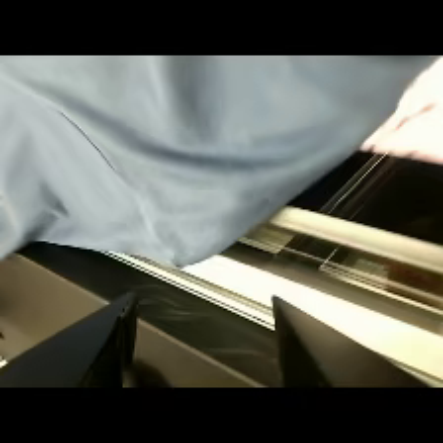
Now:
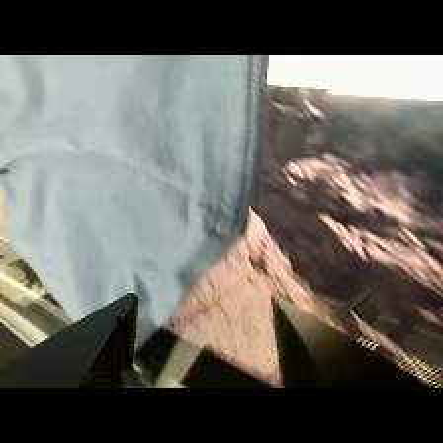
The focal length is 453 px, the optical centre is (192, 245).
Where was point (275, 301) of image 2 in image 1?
on the gripper
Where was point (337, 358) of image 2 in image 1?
on the gripper
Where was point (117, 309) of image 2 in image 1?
on the gripper
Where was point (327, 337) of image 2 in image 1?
on the gripper
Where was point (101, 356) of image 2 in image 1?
on the gripper
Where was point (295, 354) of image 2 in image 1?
on the gripper
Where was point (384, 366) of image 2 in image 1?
on the gripper
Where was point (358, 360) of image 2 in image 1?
on the gripper
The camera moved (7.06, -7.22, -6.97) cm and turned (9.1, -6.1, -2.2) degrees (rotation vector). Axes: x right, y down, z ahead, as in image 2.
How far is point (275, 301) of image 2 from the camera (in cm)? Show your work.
Same point in image 1: it moves with the camera, so can't triangulate
Estimated depth: about 15.9 cm
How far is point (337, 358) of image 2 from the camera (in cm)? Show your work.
Same point in image 1: it moves with the camera, so can't triangulate
Estimated depth: about 11.3 cm
